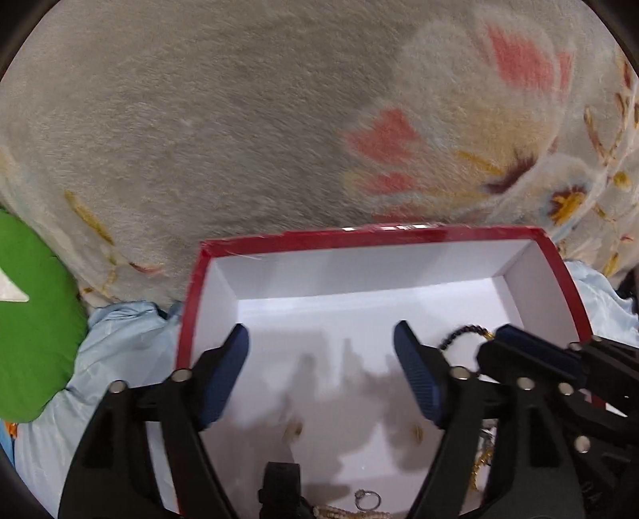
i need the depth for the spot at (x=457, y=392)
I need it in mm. approx. 62mm
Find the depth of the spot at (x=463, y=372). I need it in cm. approx. 7cm
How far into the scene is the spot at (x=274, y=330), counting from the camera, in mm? approx. 219mm
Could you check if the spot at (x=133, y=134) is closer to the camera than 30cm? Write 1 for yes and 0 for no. 1
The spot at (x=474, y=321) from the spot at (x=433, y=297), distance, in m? approx. 0.05m
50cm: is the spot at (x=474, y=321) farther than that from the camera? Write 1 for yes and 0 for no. 0
